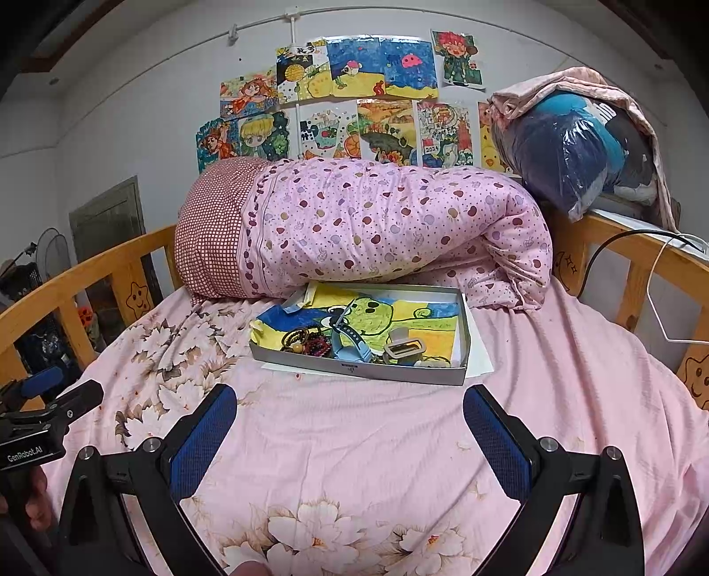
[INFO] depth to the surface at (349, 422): 313 mm
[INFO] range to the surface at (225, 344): 476 mm
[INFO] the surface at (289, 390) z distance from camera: 376 mm
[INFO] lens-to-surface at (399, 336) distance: 408 mm
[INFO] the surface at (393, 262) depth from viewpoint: 520 mm
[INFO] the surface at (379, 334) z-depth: 481 mm
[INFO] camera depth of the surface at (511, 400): 291 mm
